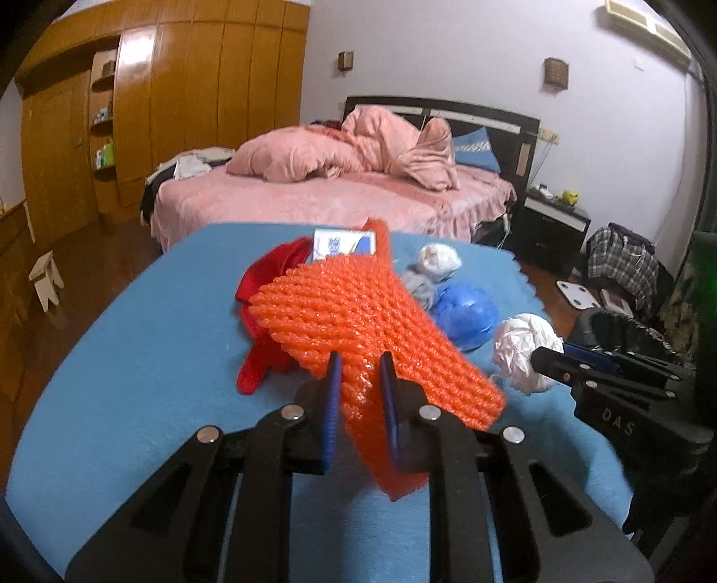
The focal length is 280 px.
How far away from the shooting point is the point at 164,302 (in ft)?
0.876

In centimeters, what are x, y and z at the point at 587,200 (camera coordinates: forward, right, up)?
(143.4, 168.0, 69.9)

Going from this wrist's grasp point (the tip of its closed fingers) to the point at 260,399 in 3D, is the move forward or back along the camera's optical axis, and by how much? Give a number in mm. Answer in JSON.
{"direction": "forward", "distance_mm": 56}

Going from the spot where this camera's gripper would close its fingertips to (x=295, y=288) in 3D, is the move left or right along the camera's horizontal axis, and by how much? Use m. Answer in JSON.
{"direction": "left", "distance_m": 0.036}

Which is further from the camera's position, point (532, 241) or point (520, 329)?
point (532, 241)

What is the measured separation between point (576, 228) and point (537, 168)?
61.6 centimetres

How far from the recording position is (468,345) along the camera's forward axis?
23.7 centimetres

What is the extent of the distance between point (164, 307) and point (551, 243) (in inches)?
77.12

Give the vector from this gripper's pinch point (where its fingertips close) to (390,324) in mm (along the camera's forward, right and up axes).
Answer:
(14, 16, 19)

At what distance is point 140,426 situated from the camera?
5.59 inches

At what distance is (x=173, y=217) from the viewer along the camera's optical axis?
0.874m

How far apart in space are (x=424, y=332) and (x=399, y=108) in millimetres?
2647

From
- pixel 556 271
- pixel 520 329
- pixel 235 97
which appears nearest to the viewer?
pixel 520 329

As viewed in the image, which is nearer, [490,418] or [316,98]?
[490,418]

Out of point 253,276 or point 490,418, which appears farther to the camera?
point 253,276

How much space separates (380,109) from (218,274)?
128.9 centimetres

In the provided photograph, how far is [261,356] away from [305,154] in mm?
873

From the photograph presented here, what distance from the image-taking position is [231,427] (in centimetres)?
16.4

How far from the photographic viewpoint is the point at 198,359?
209mm

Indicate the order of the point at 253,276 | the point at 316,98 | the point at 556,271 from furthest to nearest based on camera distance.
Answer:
the point at 316,98
the point at 556,271
the point at 253,276

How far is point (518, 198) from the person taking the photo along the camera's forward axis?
1631 millimetres

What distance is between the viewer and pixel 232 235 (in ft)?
1.405

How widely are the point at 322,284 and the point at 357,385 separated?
63mm

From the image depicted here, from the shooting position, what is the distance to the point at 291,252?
219 mm

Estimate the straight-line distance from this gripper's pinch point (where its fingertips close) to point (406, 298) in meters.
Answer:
0.053

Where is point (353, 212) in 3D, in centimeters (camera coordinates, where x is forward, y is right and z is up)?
(70.8, -1.9, 21.7)

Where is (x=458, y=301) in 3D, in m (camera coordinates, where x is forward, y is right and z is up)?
(0.247, 0.091, -0.006)
